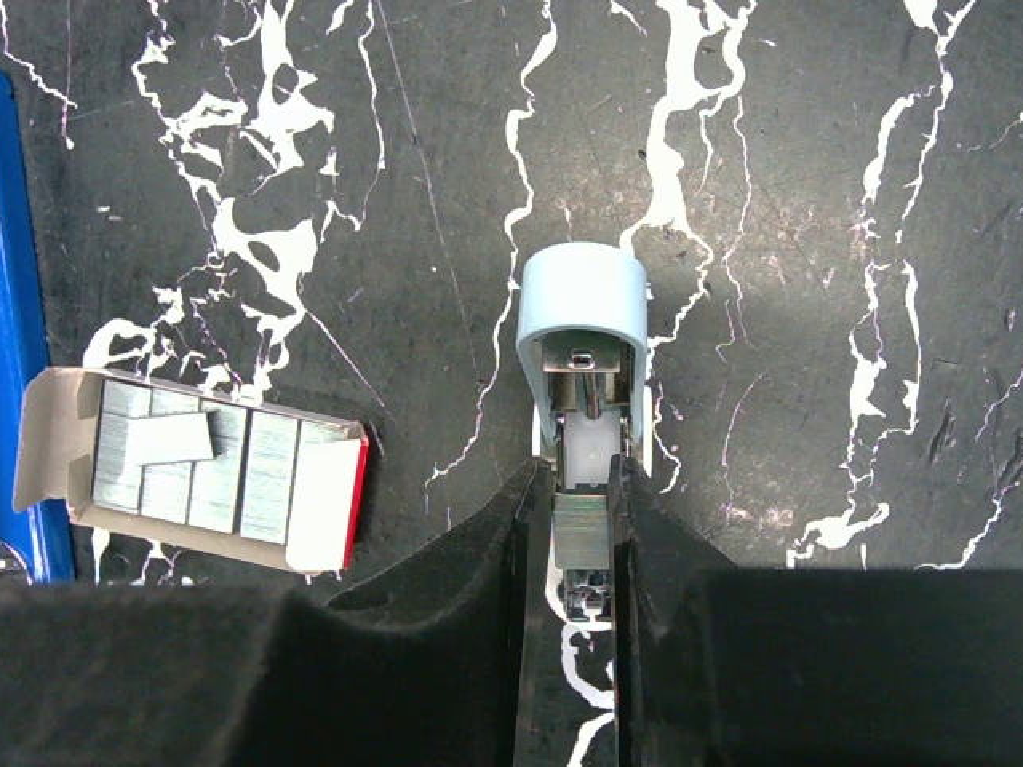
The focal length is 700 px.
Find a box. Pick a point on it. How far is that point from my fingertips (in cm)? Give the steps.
Where the fingertips would meet: at (576, 472), depth ≈ 14.9 cm
Box: at (304, 544), depth ≈ 17.0 cm
Forward = object depth - fingertip depth = 17.0 - 14.9 = 2.1 cm
Right of the fingertips ≈ -6.8 cm
Down from the fingertips ≈ 2.0 cm
Straight-line distance = sqrt(forward^2 + right^2 + down^2) = sqrt(2.1^2 + (-6.8)^2 + 2.0^2) = 7.4 cm
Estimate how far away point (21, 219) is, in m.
0.175
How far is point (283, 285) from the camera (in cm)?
17.9
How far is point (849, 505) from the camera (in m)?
0.184
